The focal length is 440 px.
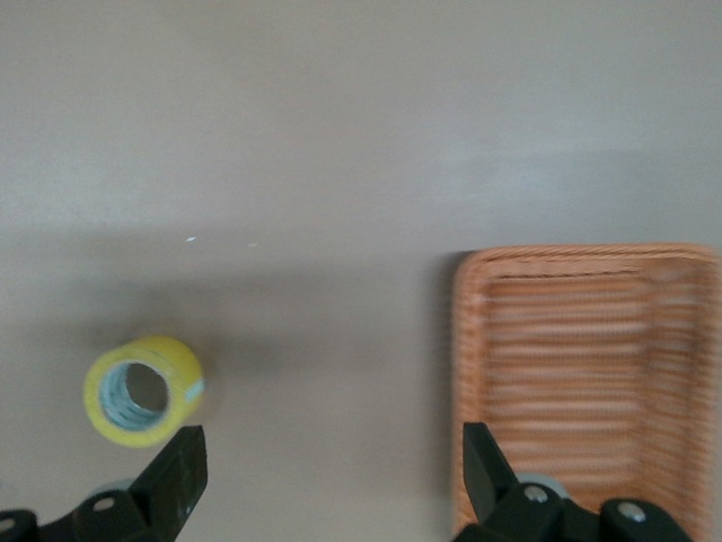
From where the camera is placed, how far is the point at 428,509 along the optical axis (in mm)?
490

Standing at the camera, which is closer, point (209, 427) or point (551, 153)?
point (551, 153)

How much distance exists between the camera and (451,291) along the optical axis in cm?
46.4

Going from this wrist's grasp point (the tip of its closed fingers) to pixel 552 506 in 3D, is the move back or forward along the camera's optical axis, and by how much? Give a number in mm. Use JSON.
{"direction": "back", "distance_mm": 65}

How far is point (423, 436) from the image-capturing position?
0.482m

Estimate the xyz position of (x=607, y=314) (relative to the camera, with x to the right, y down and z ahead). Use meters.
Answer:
(0.258, 0.044, 0.459)

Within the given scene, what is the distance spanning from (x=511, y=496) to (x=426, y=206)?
374 mm

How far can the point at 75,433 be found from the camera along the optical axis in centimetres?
50.0

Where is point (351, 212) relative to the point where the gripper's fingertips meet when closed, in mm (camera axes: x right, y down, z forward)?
(-2, -123, 297)

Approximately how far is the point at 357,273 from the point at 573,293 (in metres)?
0.229

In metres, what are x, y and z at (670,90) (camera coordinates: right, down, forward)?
(0.308, -0.182, 0.434)

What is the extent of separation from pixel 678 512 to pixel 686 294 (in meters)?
0.224

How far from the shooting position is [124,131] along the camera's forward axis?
0.460 metres

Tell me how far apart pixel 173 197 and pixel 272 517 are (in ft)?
1.240

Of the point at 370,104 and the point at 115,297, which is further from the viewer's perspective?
the point at 115,297

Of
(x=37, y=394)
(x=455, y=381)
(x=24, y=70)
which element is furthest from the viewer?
(x=37, y=394)

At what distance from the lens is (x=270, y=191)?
1.514 ft

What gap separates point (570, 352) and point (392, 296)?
0.200m

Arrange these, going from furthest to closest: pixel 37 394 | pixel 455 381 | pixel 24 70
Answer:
pixel 37 394 → pixel 24 70 → pixel 455 381

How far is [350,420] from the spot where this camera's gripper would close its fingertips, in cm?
33.7

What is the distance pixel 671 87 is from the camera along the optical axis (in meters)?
0.434

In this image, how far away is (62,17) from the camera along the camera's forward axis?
45.0cm

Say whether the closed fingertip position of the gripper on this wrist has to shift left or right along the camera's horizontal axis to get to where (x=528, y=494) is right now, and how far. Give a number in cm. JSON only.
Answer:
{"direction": "right", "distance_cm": 5.0}

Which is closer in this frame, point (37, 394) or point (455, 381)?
point (455, 381)

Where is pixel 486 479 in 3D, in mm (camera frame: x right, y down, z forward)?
(34, 56, 118)

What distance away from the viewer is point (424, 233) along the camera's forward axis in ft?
1.507

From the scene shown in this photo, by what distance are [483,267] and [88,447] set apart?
487 millimetres
